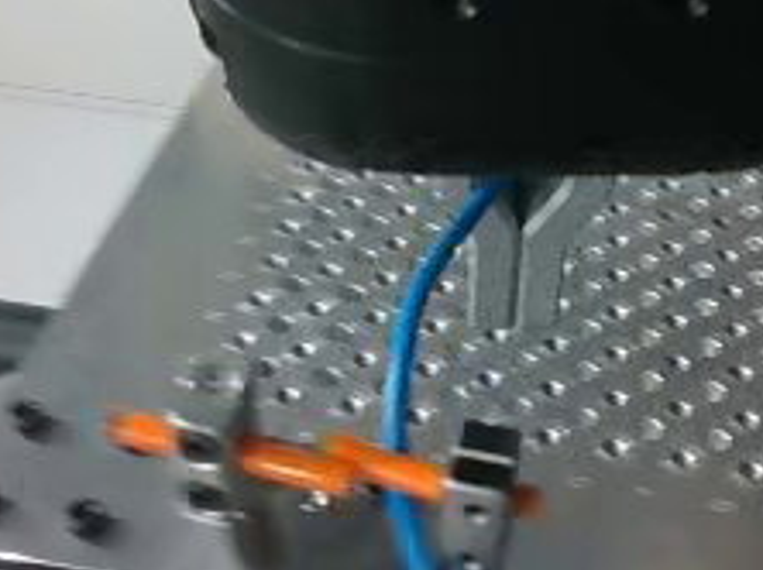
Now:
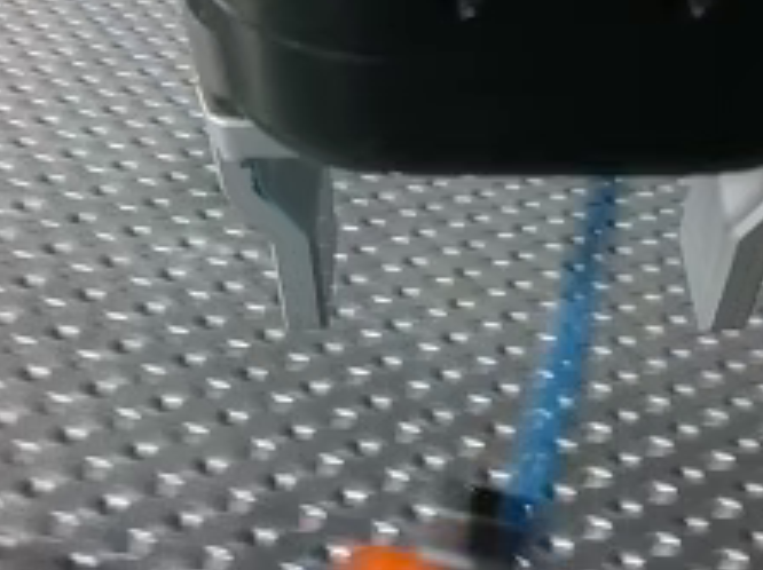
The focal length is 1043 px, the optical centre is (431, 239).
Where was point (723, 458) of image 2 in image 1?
out of view
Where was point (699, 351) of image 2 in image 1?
out of view
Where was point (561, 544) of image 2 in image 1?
out of view
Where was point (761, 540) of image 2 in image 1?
out of view
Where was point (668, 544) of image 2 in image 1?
out of view
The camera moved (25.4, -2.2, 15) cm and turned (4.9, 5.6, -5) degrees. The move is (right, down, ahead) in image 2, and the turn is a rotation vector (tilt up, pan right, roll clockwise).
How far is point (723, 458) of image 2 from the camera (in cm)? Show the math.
Match in image 1: out of view, so can't triangulate
Depth ≈ 33.8 cm
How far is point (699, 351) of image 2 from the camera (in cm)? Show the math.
Match in image 1: out of view, so can't triangulate
Depth ≈ 37.9 cm
